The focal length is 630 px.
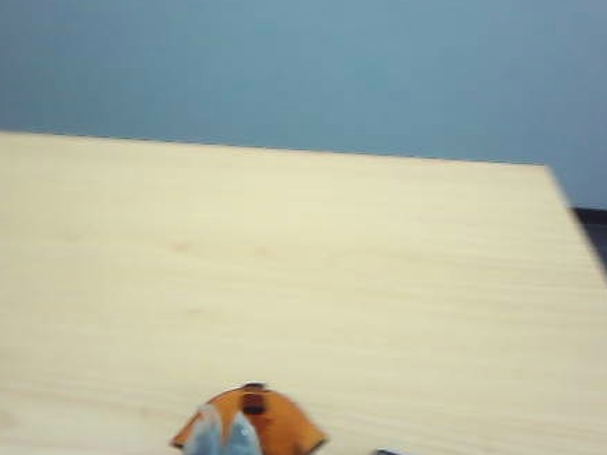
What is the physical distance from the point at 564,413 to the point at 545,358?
0.05 m

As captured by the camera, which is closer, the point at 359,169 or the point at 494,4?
the point at 359,169

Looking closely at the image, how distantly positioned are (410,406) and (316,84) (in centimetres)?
146.1

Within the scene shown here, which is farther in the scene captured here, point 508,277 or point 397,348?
point 508,277

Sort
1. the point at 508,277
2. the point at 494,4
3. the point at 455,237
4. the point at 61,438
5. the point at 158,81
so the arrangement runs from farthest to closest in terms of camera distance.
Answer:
the point at 158,81 → the point at 494,4 → the point at 455,237 → the point at 508,277 → the point at 61,438

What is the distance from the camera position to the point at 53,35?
68.73 inches

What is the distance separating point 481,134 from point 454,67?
225 millimetres

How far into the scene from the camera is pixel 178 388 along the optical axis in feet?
1.32

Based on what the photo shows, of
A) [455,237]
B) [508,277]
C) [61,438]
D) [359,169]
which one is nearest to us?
[61,438]

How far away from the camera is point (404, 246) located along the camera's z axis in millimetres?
542

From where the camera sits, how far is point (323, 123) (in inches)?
72.11

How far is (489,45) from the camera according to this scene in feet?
5.55

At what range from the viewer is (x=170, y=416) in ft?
1.27

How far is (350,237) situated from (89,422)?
26.2 cm

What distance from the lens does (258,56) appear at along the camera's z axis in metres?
1.73

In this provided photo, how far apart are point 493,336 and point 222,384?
192mm

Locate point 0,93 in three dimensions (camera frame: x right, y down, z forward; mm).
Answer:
(-910, -401, 1865)

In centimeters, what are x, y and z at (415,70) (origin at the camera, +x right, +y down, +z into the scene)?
(30.9, -43.4, 173.3)

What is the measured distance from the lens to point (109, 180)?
24.48 inches

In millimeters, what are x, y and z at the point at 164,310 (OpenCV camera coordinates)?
(-101, 61, 465)

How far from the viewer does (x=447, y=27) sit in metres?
1.67

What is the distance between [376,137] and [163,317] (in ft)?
4.80
